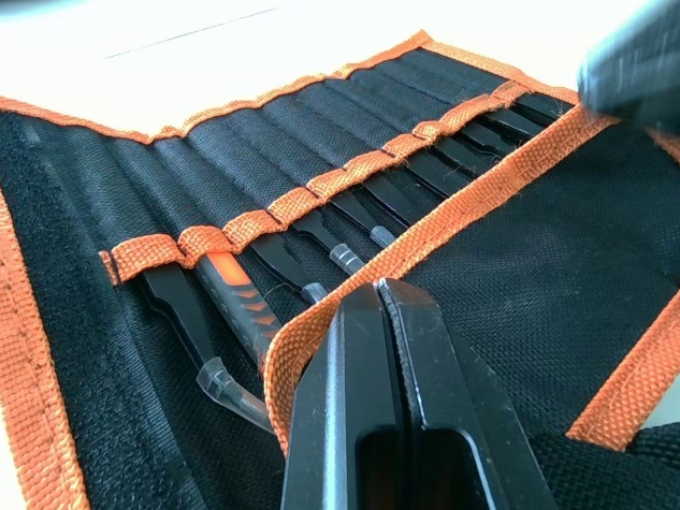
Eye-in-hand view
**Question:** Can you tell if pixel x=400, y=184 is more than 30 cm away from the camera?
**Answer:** no

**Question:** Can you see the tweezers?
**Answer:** yes

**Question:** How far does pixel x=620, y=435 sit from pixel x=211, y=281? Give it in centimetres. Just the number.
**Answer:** 10.0

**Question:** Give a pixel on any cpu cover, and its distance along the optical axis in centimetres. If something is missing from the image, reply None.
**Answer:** None

